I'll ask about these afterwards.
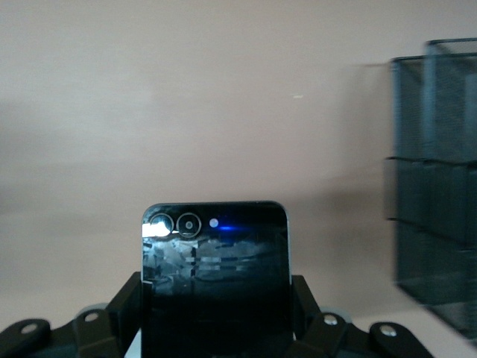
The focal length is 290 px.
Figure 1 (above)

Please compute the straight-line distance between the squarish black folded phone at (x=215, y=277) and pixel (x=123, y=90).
30.3 cm
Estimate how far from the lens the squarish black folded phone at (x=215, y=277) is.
14.4 cm
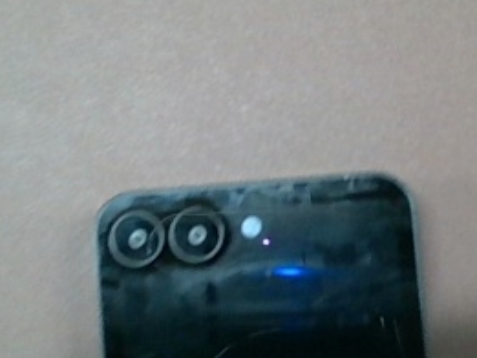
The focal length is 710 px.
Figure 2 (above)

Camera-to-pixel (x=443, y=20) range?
17.2 cm
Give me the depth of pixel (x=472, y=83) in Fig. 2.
17.0 cm
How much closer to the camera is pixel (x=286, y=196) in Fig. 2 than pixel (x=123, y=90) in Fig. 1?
19.4 cm
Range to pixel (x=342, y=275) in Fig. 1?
41.8 cm
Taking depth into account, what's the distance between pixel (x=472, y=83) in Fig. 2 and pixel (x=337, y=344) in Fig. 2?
7.2 cm
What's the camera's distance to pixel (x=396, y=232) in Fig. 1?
41.5 cm
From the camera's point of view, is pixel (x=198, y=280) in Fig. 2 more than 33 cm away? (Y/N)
N
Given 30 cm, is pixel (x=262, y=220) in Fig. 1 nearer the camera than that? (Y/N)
Y
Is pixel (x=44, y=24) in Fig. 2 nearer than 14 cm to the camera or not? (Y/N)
N
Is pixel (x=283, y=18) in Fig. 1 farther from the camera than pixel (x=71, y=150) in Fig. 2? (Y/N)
Y
